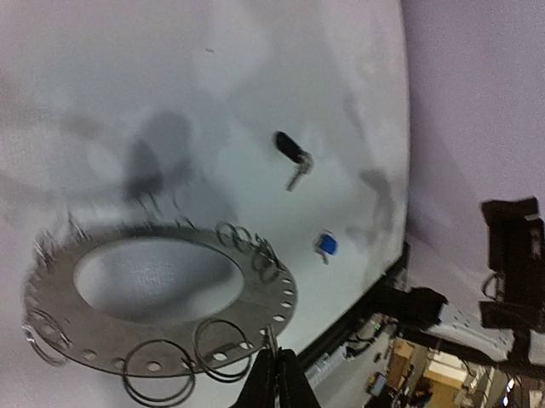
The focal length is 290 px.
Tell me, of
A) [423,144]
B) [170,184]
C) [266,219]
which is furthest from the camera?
[423,144]

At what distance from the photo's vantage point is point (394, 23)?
19.88 inches

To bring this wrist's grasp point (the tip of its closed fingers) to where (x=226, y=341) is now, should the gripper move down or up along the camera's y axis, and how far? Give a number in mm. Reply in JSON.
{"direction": "down", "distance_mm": 24}

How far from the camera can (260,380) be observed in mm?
70

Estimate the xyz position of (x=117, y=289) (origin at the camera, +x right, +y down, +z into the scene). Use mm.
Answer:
(-115, 65, 199)

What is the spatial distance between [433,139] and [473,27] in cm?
29.5

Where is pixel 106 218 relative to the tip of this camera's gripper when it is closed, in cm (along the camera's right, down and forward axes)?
(-11.8, -4.5, 9.8)

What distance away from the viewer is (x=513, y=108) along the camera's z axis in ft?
1.484

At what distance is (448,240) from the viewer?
64.2 cm

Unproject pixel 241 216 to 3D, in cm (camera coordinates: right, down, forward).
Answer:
(-2.5, 1.1, 28.4)

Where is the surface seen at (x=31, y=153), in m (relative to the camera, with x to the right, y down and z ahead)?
(-0.151, -0.033, 0.143)

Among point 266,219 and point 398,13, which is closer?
point 266,219

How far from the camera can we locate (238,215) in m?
0.281

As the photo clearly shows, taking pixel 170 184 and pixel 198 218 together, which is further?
pixel 198 218

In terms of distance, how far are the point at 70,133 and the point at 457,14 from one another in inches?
29.80

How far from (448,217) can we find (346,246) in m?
0.372

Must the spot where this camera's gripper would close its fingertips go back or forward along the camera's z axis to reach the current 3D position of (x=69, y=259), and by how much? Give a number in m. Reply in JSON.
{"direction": "forward", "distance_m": 0.079}

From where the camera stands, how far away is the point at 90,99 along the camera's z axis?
0.546 feet

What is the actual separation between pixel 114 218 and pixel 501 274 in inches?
14.31

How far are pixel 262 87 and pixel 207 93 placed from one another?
0.067 m

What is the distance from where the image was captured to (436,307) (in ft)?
1.585

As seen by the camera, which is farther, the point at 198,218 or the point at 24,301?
the point at 198,218

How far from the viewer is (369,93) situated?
1.454 ft

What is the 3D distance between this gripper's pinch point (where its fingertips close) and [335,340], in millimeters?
462

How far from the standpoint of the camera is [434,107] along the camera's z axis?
58.6 cm

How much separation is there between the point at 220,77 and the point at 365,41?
1.049 feet

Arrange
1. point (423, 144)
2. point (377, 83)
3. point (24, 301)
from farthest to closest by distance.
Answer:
point (423, 144) > point (377, 83) > point (24, 301)
